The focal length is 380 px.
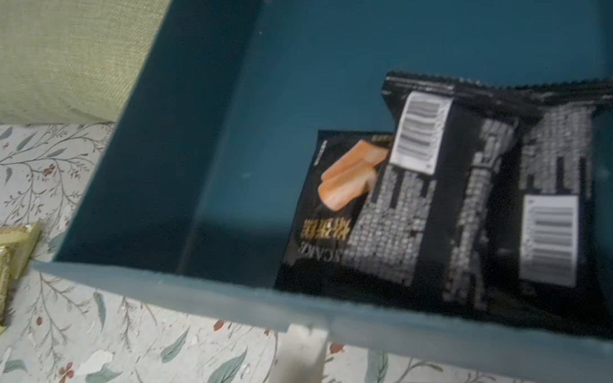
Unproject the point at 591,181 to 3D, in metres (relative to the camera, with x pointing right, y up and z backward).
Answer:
(0.093, 0.003, -0.120)

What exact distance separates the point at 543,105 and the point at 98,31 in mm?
284

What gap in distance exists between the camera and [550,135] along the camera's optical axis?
130 mm

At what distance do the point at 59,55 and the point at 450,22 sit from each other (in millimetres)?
279

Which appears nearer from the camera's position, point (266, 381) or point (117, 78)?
point (266, 381)

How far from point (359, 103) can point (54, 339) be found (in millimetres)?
294

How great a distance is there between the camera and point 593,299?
10.8cm

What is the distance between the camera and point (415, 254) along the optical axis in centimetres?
11.2

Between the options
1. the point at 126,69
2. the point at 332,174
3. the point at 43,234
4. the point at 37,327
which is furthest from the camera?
the point at 43,234

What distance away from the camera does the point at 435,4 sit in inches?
7.39

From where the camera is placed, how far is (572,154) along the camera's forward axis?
0.123 meters

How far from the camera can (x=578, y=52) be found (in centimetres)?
15.2

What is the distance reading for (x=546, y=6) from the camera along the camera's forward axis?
0.164 m

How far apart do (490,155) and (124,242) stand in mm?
143

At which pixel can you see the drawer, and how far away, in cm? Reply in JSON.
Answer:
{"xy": [362, 37], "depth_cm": 19.9}

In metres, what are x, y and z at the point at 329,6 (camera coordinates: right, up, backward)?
(0.014, 0.098, -0.218)

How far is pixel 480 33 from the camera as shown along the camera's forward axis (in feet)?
0.562

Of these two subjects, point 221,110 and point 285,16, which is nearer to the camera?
point 221,110
